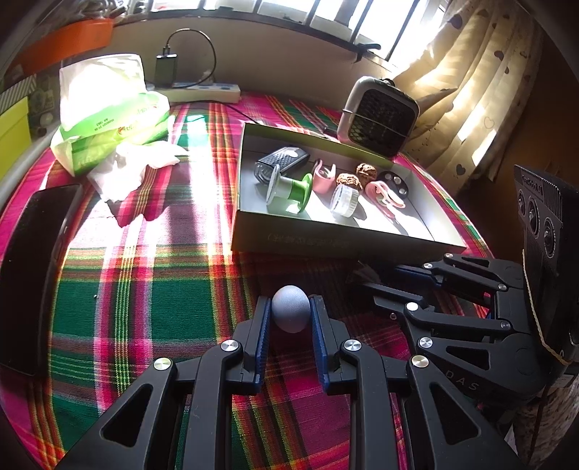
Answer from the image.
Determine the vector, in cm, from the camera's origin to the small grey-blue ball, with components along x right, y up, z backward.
(0.1, -3.3, -10.7)
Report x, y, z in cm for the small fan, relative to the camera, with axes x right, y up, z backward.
(14.2, 19.6, -28.4)
